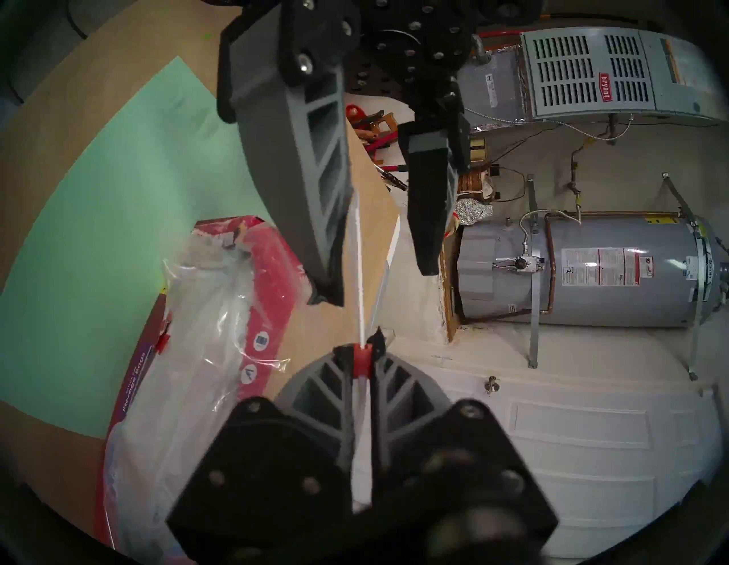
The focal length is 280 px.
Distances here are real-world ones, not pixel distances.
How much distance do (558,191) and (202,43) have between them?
6.734ft

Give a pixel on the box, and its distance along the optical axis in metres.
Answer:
(271,268), 0.176 metres

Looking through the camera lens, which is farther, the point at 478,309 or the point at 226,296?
the point at 478,309

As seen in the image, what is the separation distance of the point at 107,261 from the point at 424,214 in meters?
0.209

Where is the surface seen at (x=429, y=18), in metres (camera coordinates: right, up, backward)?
(0.026, 0.098, -0.090)

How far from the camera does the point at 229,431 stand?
6.8cm

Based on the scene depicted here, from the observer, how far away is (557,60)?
0.859 m

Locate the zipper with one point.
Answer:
[358,276]

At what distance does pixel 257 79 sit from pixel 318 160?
26 mm

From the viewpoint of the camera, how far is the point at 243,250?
0.559ft

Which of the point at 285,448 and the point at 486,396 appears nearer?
the point at 285,448

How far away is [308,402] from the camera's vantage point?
0.090m

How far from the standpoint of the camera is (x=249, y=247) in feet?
0.561

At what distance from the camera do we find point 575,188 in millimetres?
1465

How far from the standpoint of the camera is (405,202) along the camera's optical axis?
1.384m

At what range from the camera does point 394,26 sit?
9.4 cm

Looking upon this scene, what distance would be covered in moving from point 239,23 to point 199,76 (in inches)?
7.31

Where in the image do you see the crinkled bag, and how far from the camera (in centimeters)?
(204,340), 15.6 centimeters

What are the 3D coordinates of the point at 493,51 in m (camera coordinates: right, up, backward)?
(0.598, 1.008, -1.072)
